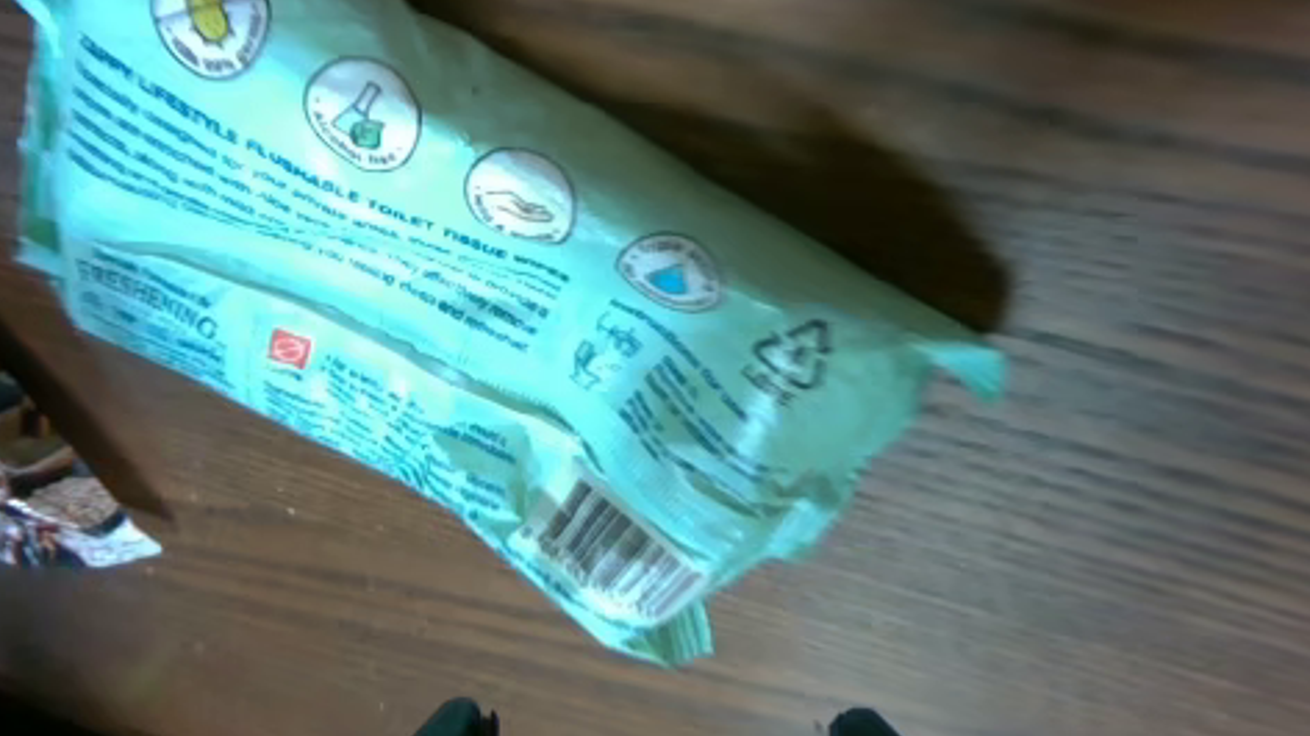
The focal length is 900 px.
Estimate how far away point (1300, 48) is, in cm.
8.6
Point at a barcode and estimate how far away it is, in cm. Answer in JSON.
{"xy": [614, 542], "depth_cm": 12.6}
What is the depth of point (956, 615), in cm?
15.4
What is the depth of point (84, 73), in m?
0.099
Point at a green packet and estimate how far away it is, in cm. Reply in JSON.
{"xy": [473, 343], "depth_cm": 11.2}
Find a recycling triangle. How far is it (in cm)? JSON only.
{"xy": [795, 356], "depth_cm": 10.1}
